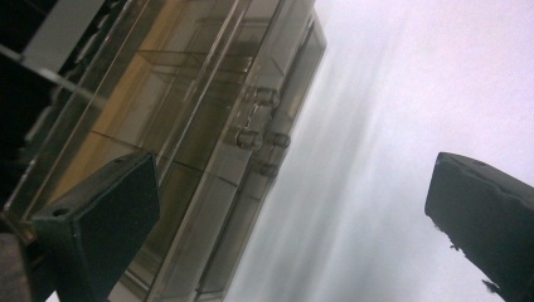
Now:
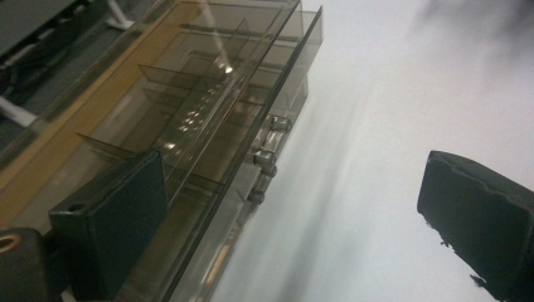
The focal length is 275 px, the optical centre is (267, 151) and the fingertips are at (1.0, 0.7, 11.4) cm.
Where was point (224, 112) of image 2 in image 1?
[200, 94]
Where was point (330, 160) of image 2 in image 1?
[353, 119]
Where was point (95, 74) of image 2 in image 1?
[100, 69]
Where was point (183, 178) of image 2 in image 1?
[172, 165]
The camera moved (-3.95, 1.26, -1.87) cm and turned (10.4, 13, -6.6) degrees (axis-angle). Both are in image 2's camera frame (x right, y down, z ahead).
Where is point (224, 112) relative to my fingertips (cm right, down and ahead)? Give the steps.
In image 1: (200, 94)
Lens distortion: small
With the camera's turn undone = (200, 94) rotated by (-10.4, -13, 6.6) degrees = (136, 131)
Disparity in x = 136 - 224 = -88 px
Pixels from centre = 136 - 267 = -131 px
Depth = (focal length · move right - pixels from centre · move ahead) / disparity = (275 · (-3.95) - (-131) · (-1.87)) / (-88) = (-1086.25 - 244.97) / (-88) = -1331.22 / (-88) = 15.1 cm
Right of the camera = (x - centre x) · depth / focal length = (224 - 267) · 15.1 / 275 = -2.4 cm
Down from the camera = (y - centre y) · depth / focal length = (112 - 151) · 15.1 / 275 = -2.1 cm
Offset = (right, down, depth) - fingertips = (-2.4, -2.1, 15.1) - (1.0, 0.7, 11.4) = (-3.4, -2.8, 3.7) cm
Is that point where the fingertips would close? no
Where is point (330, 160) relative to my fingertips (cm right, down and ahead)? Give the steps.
In image 1: (353, 119)
Lens distortion: small
With the camera's turn undone = (353, 119) rotated by (-10.4, -13, 6.6) degrees = (288, 176)
Disparity in x = 288 - 330 = -42 px
Pixels from centre = 288 - 267 = 21 px
Depth = (focal length · move right - pixels from centre · move ahead) / disparity = (275 · (-3.95) - 21 · (-1.87)) / (-42) = (-1086.25 - (-39.27)) / (-42) = -1046.98 / (-42) = 24.9 cm
Right of the camera = (x - centre x) · depth / focal length = (330 - 267) · 24.9 / 275 = 5.7 cm
Down from the camera = (y - centre y) · depth / focal length = (160 - 151) · 24.9 / 275 = 0.8 cm
Offset = (right, down, depth) - fingertips = (5.7, 0.8, 24.9) - (1.0, 0.7, 11.4) = (4.7, 0.1, 13.5) cm
Is that point where the fingertips would close? no
